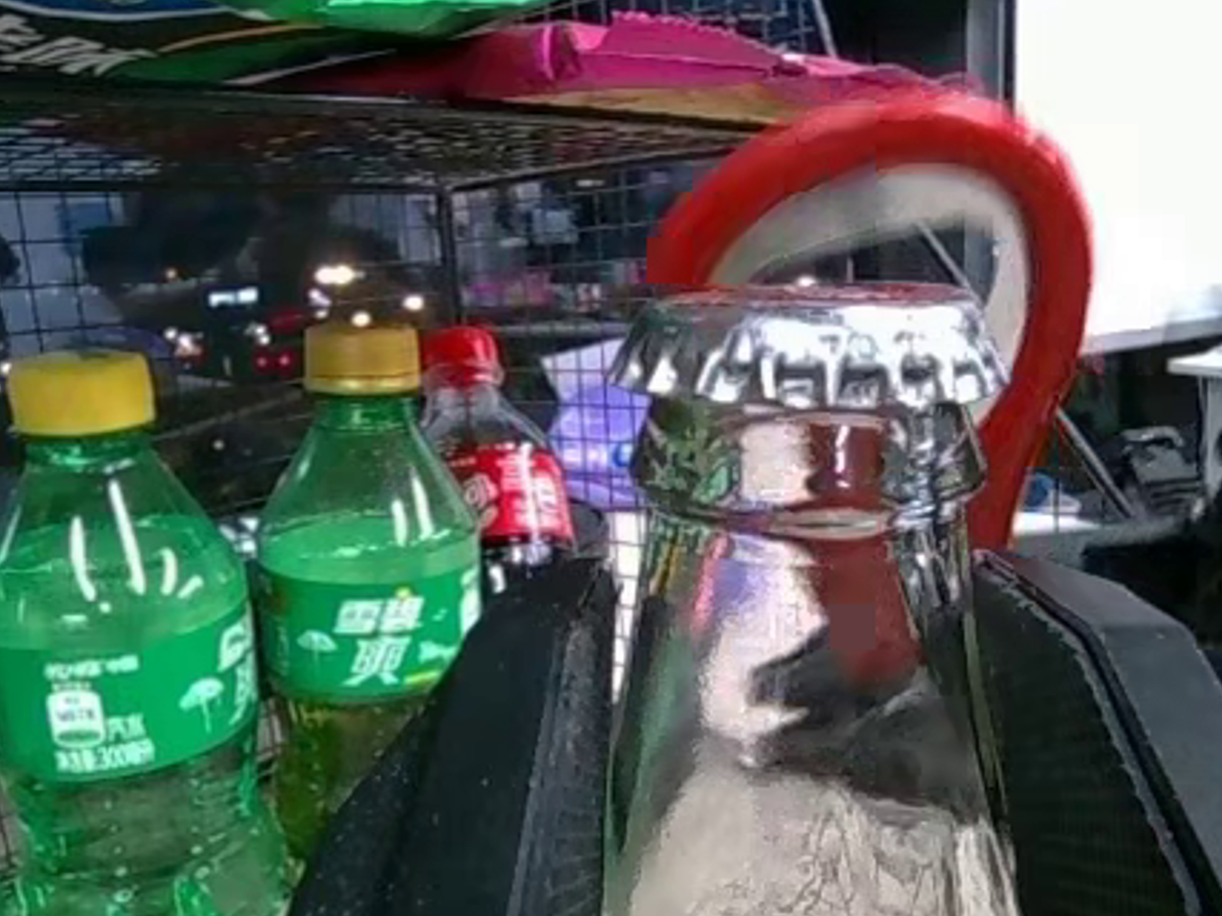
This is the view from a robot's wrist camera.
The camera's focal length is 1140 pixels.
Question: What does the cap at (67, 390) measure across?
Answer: Roughly 2.0cm

